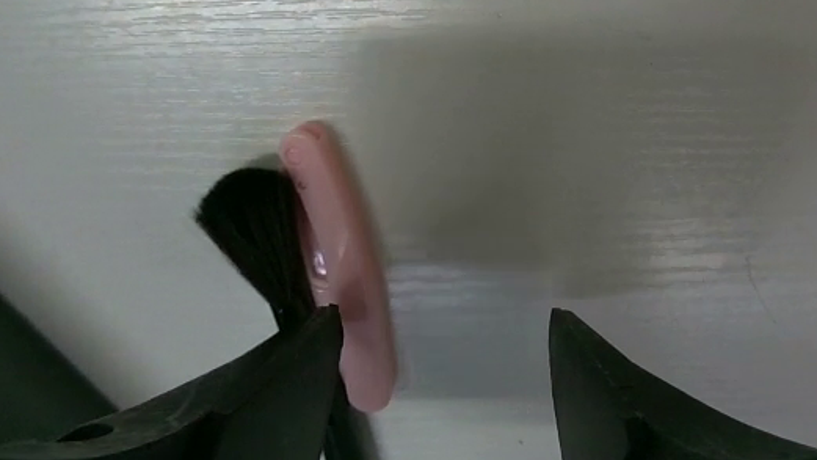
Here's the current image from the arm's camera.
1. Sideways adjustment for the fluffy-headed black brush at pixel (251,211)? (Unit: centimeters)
4.3 to the left
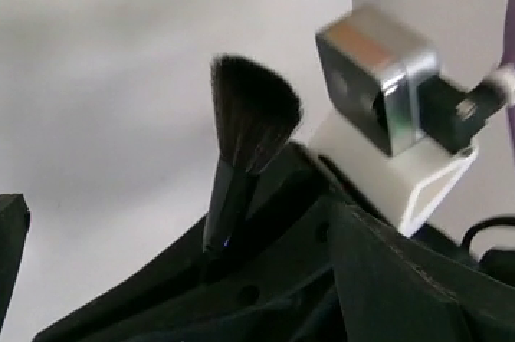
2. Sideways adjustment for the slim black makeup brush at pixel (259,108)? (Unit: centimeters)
2.4 to the right
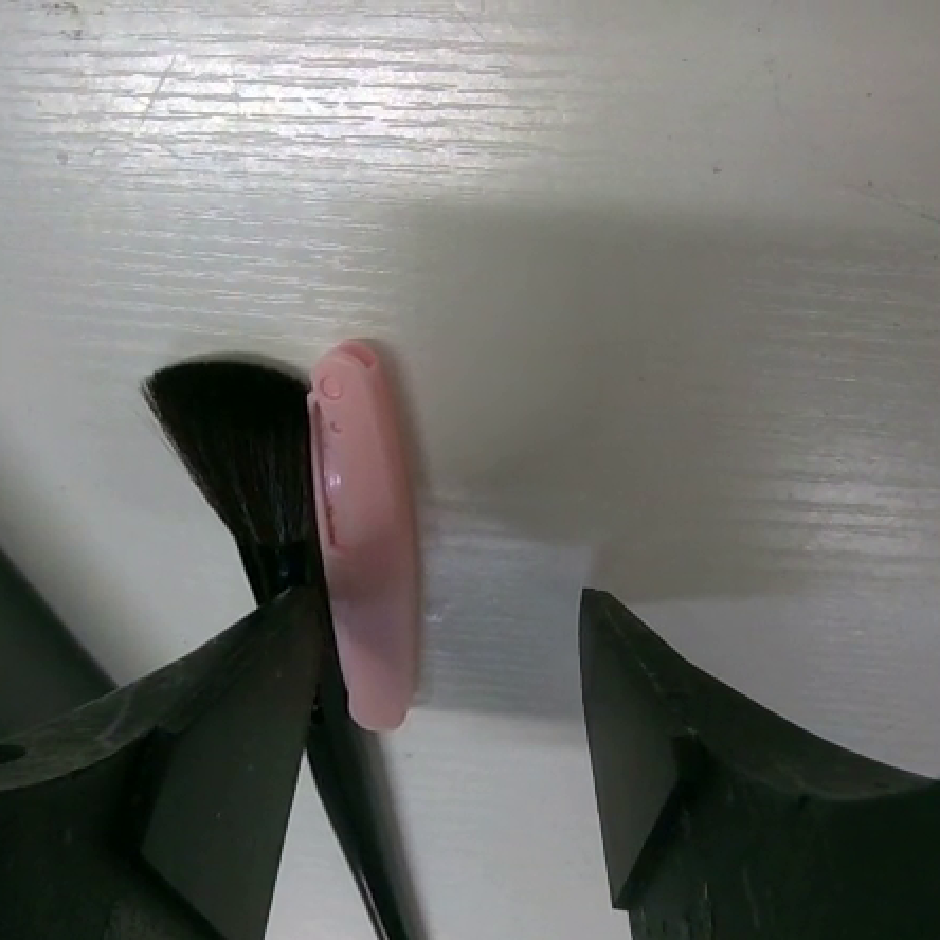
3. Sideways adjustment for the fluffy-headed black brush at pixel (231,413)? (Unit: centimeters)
3.6 to the left
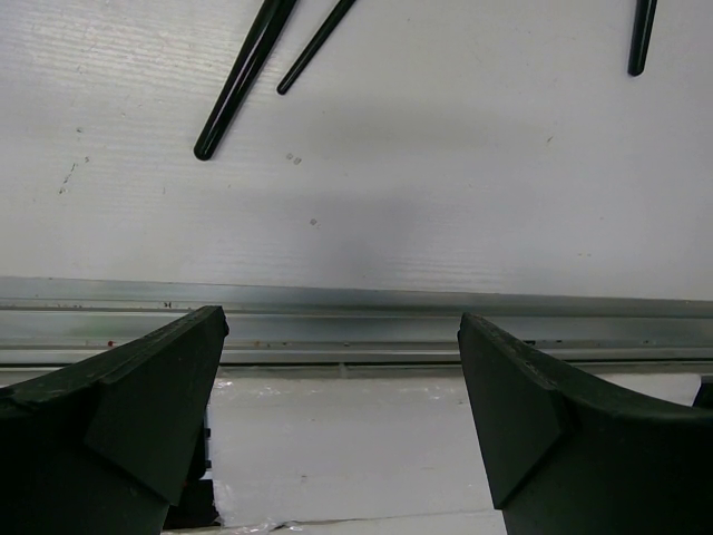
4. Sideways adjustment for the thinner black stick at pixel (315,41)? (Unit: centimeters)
1.8 to the left
